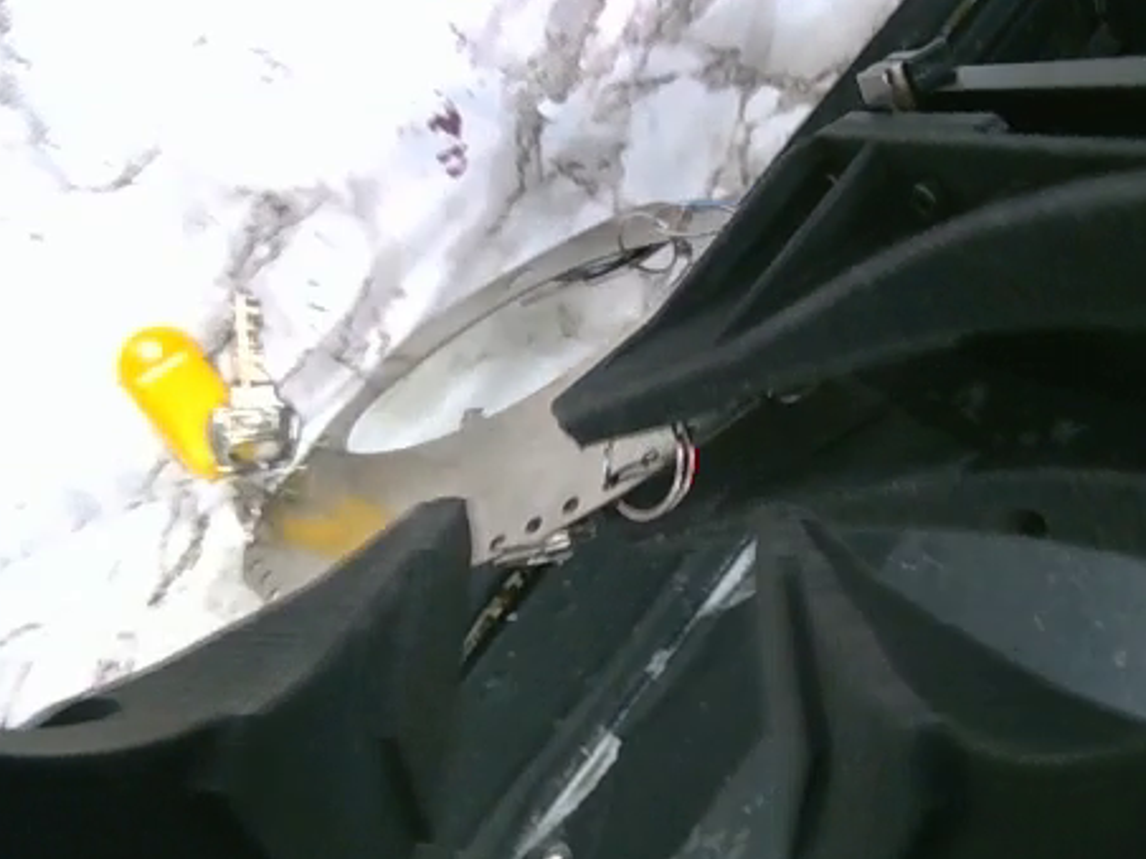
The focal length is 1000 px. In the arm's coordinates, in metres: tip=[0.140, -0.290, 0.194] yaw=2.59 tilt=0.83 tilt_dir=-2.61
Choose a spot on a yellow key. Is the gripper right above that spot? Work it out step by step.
Yellow key: at (176, 396)
Going straight down, the gripper lands at: (452, 430)
Error right in the image ≈ -0.055 m
Error up in the image ≈ -0.001 m
Image right, in the arm's axes = (cos(yaw), sin(yaw)) = (cos(2.59), sin(2.59)) = (-0.852, 0.524)
Image up, in the arm's axes = (-sin(yaw), cos(yaw)) = (-0.524, -0.852)
Move = error right × image right + error up × image up = -0.055 × (-0.852, 0.524) + (-0.001) × (-0.524, -0.852) = (0.047, -0.028) m
Goal = tip + move = (0.140, -0.290) + (0.047, -0.028) = (0.187, -0.318) m
Distance to move = √(0.047² + (-0.028)²) = 0.055 m
Lined up (within 0.02 m)? 0.055 ≥ 0.02, so no
